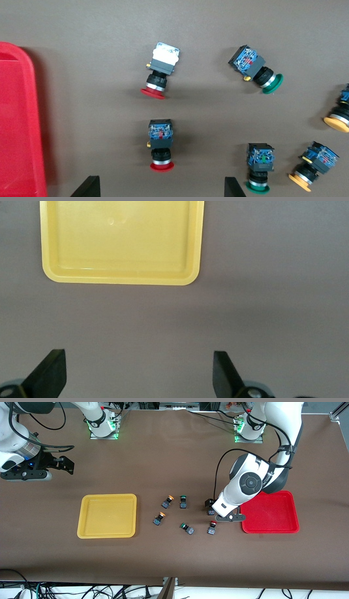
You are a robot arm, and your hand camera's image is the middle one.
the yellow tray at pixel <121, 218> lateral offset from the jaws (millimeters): 66 left
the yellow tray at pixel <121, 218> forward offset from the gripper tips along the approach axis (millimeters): 397
